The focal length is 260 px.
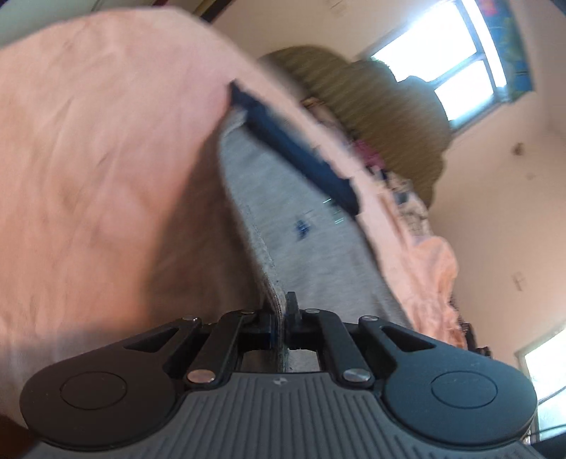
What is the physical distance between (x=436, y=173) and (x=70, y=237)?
99.06 inches

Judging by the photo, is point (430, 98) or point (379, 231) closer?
point (379, 231)

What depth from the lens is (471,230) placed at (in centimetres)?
202.0

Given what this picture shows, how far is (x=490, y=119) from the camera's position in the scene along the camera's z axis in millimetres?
1597

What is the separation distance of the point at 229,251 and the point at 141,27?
16.49 inches

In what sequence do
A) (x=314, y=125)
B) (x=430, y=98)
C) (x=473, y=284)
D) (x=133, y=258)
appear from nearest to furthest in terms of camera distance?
(x=133, y=258)
(x=314, y=125)
(x=430, y=98)
(x=473, y=284)

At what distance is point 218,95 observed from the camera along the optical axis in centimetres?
38.3

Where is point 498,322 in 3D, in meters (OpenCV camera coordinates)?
(1.868, 0.726, 1.584)

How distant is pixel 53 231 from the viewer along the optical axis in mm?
121

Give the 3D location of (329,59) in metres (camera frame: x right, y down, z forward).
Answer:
(0.303, -1.057, 1.310)

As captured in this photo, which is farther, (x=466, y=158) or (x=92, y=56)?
(x=466, y=158)

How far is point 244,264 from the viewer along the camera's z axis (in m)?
0.244

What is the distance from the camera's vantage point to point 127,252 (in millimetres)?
160

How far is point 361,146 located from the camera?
1.701 metres

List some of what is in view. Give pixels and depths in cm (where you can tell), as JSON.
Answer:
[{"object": "dark navy band", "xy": [294, 148]}, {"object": "window", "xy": [442, 60]}, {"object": "small grey garment", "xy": [301, 226], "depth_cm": 31.9}]

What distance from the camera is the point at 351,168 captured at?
0.863m

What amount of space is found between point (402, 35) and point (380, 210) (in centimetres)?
133.4

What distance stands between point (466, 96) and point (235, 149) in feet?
7.315
